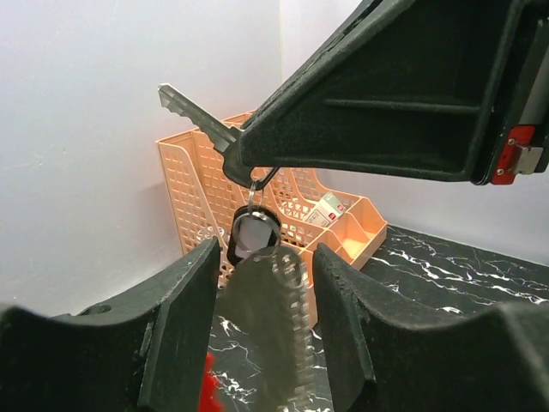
**Along the viewing direction, how far away is the spot at (214, 224)?**
Approximately 59.3 cm.

**depth of the spot at (101, 245)**
Approximately 62.5 cm.

**Estimate how far the spot at (214, 224) lies from the spot at (315, 351) in the physical scene.**
Approximately 26.5 cm.

